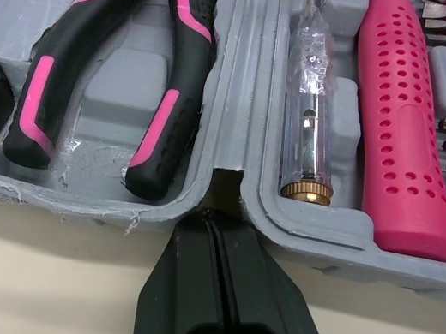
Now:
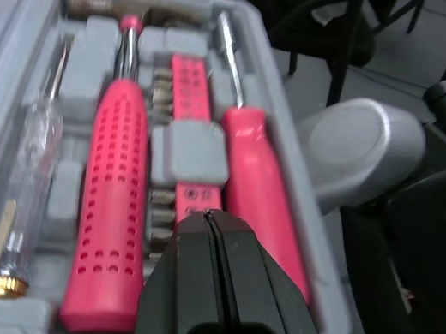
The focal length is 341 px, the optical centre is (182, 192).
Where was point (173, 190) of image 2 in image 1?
out of view
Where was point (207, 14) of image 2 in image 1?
out of view
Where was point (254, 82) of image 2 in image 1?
out of view
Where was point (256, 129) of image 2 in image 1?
out of view
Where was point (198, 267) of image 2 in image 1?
on the gripper
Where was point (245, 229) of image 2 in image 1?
on the gripper
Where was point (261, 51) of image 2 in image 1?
out of view
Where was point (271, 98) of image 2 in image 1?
out of view
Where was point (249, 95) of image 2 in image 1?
out of view
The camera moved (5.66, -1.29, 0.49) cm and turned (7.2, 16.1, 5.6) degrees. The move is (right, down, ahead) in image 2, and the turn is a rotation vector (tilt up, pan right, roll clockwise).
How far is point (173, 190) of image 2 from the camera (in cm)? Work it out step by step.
Same point in image 1: out of view, so can't triangulate
Depth by eye ≈ 12.3 cm
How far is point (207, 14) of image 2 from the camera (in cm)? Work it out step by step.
Same point in image 1: out of view, so can't triangulate
Depth by eye ≈ 19.4 cm
